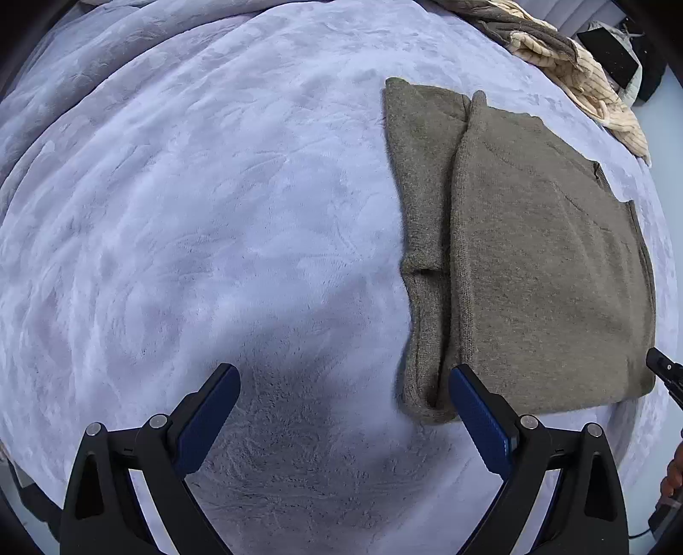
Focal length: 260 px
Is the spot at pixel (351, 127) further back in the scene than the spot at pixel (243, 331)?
yes
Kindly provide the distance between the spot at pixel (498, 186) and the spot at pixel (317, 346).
0.182 meters
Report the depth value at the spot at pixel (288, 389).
0.130 meters
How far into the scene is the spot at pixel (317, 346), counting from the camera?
0.137 meters
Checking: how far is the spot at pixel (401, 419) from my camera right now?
0.134 meters
